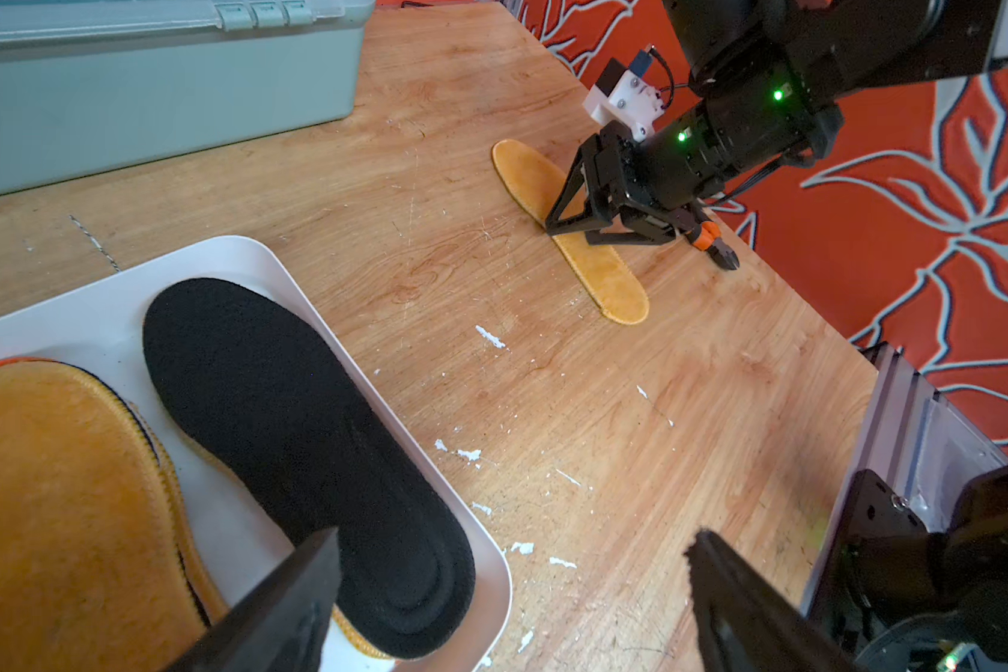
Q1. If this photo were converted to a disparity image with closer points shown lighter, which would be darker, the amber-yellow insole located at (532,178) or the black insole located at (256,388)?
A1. the amber-yellow insole

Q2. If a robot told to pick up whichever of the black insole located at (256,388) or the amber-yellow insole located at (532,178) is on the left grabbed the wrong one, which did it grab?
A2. the amber-yellow insole

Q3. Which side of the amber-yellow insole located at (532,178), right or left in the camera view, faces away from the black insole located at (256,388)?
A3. right

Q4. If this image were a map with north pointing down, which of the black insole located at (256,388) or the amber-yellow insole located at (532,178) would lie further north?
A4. the black insole

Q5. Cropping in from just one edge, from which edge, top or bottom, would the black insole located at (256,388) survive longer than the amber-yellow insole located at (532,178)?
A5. top

